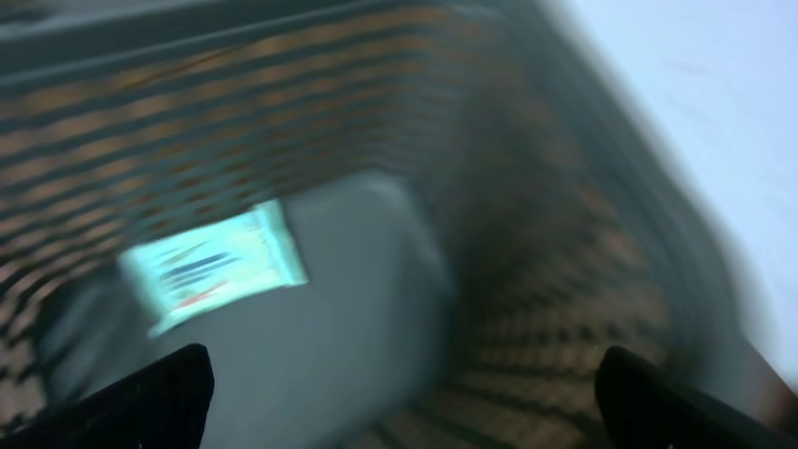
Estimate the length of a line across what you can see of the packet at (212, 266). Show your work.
Physical size ≈ 14.0 cm
Endpoints: (138, 294), (290, 239)
Apparent size = √((290 − 138)² + (294 − 239)²) = 162 px
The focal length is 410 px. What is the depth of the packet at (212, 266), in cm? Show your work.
Depth = focal length × physical size / apparent size = 410 × 14.0 / 162 = 35.4 cm
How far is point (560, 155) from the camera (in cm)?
26.7
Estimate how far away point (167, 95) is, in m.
0.227
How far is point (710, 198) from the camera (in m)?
0.487
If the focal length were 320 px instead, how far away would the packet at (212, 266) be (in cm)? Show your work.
Depth = focal length × physical size / apparent size = 320 × 14.0 / 162 = 27.7 cm
